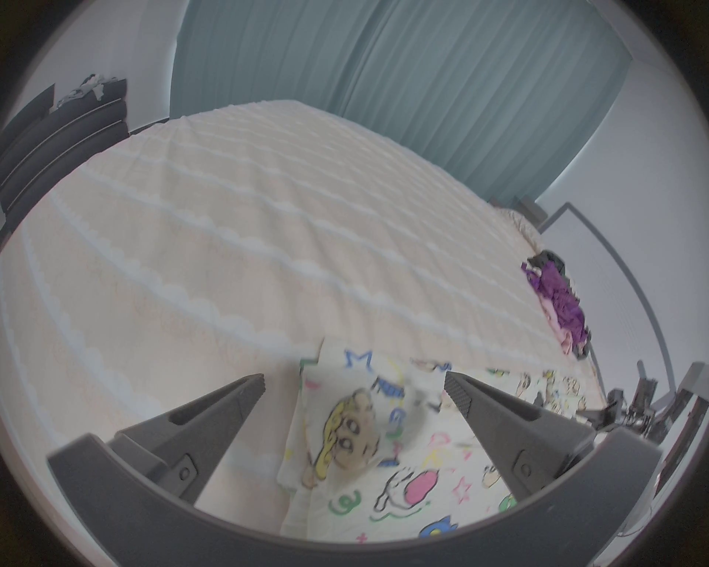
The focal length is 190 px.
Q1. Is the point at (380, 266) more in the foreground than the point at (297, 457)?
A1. no

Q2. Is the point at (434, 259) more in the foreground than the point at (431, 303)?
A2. no

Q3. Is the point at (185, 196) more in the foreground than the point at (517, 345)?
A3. yes

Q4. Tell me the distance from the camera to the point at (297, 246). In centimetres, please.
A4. about 19.0 cm

